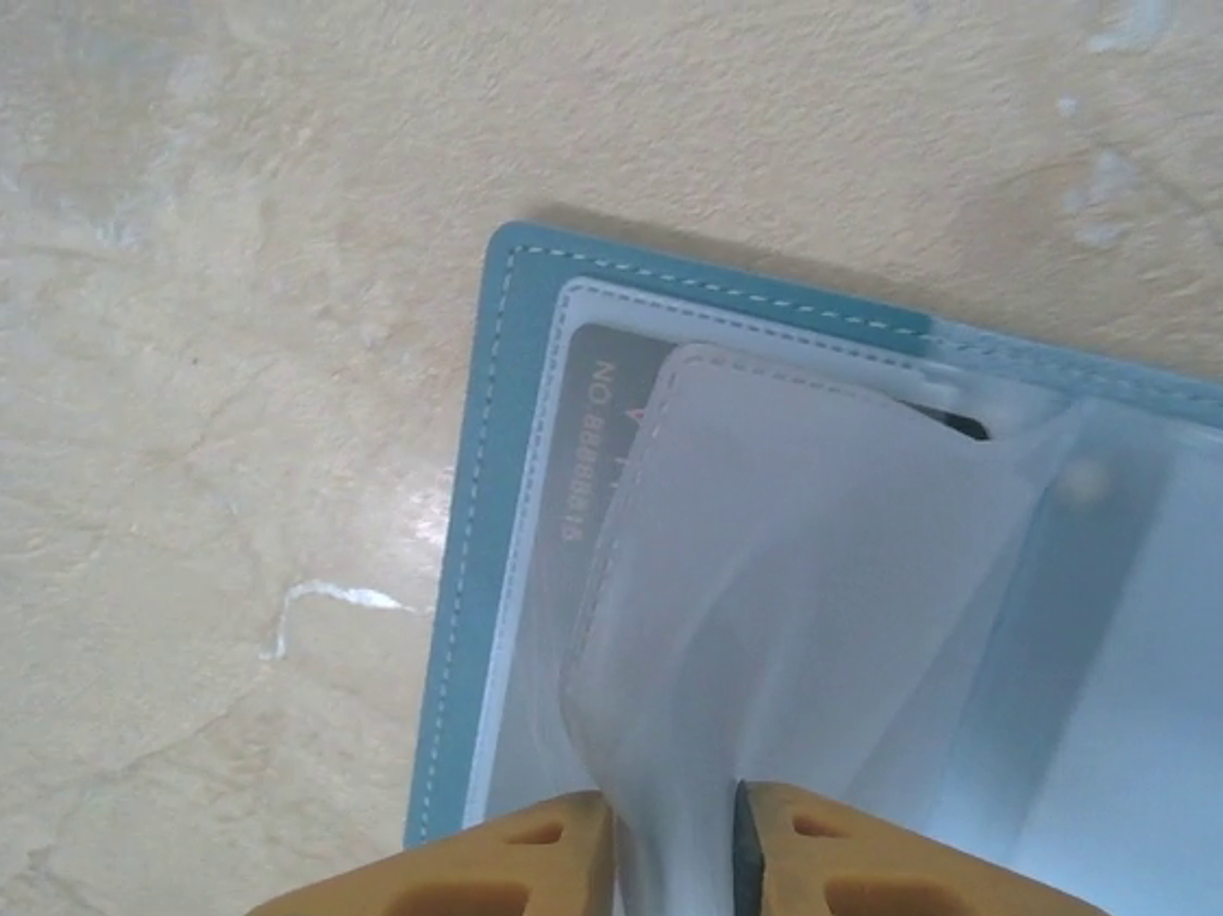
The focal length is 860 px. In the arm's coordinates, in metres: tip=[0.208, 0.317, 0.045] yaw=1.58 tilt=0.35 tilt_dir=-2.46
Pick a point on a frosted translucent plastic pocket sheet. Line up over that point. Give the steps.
Frosted translucent plastic pocket sheet: pixel (812, 566)
Spot straight below the gripper: (687, 809)
Offset right in the image ≈ 0.011 m
Offset up in the image ≈ 0.023 m
Image right, in the arm's axes = (cos(yaw), sin(yaw)) = (cos(1.58), sin(1.58)) = (-0.009, 1.000)
Image up, in the arm's axes = (-sin(yaw), cos(yaw)) = (-1.000, -0.009)
Move = offset right × image right + offset up × image up = 0.011 × (-0.009, 1.000) + 0.023 × (-1.000, -0.009) = (-0.023, 0.011) m
New position = tip + move = (0.208, 0.317) + (-0.023, 0.011) = (0.185, 0.328) m
Length of the move = √((-0.023)² + 0.011²) = 0.025 m
Lined up before the move (within 0.02 m)? 0.025 ≥ 0.02, so no
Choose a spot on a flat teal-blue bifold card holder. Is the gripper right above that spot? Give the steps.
Flat teal-blue bifold card holder: pixel (464, 566)
Spot straight below the gripper: (687, 809)
Offset right in the image ≈ -0.041 m
Offset up in the image ≈ 0.018 m
Image right, in the arm's axes = (cos(yaw), sin(yaw)) = (cos(1.58), sin(1.58)) = (-0.009, 1.000)
Image up, in the arm's axes = (-sin(yaw), cos(yaw)) = (-1.000, -0.009)
Move = offset right × image right + offset up × image up = -0.041 × (-0.009, 1.000) + 0.018 × (-1.000, -0.009) = (-0.018, -0.041) m
New position = tip + move = (0.208, 0.317) + (-0.018, -0.041) = (0.190, 0.276) m
Length of the move = √((-0.018)² + (-0.041)²) = 0.045 m
Lined up (within 0.02 m)? 0.045 ≥ 0.02, so no
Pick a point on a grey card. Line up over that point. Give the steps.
Grey card: pixel (586, 447)
Spot straight below the gripper: (687, 809)
Offset right in the image ≈ -0.021 m
Offset up in the image ≈ 0.037 m
Image right, in the arm's axes = (cos(yaw), sin(yaw)) = (cos(1.58), sin(1.58)) = (-0.009, 1.000)
Image up, in the arm's axes = (-sin(yaw), cos(yaw)) = (-1.000, -0.009)
Move = offset right × image right + offset up × image up = -0.021 × (-0.009, 1.000) + 0.037 × (-1.000, -0.009) = (-0.037, -0.021) m
New position = tip + move = (0.208, 0.317) + (-0.037, -0.021) = (0.171, 0.296) m
Length of the move = √((-0.037)² + (-0.021)²) = 0.043 m
Lined up before the move (within 0.02 m)? 0.043 ≥ 0.02, so no
